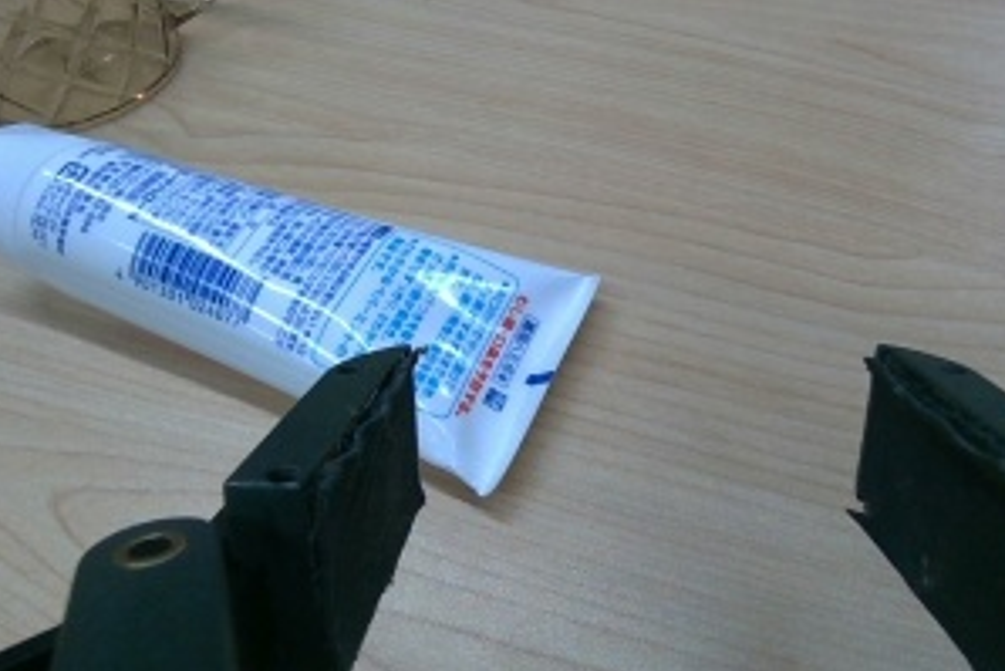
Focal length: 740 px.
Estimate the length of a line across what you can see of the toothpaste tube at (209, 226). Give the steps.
Actual size: about 14.6 cm
Opposite edges: (7, 128), (545, 388)
Size in pixels = sqrt((545 - 7)^2 + (388 - 128)^2) = 598 px
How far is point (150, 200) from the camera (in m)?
0.166
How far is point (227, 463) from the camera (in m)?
0.165
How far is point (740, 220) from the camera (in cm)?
20.0
